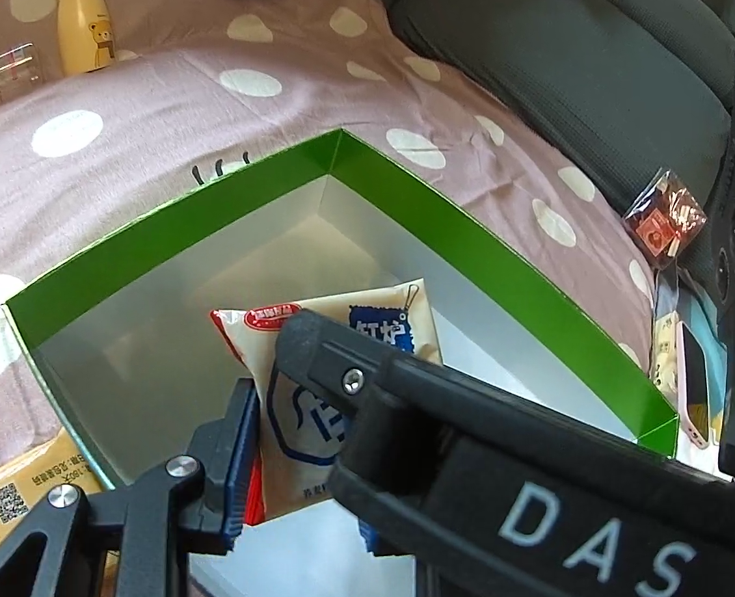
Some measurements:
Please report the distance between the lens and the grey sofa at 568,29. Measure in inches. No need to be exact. 20 inches
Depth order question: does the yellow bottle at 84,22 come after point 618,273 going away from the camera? no
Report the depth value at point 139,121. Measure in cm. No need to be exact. 27 centimeters
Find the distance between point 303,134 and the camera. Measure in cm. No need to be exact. 33 centimeters
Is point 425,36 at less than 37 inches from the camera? yes
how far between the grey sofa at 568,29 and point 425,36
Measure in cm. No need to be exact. 26 centimeters
